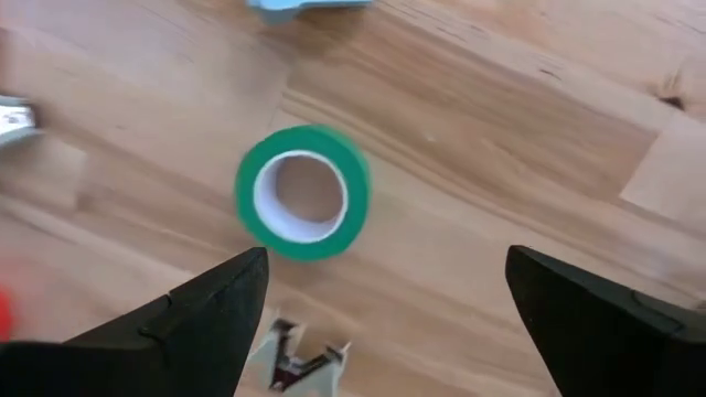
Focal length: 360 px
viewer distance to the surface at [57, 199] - 19.6cm.
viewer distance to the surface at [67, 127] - 18.5cm.
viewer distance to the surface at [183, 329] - 6.2cm.
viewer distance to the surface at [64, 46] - 17.4cm.
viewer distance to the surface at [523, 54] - 16.2cm.
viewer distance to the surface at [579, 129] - 17.0cm.
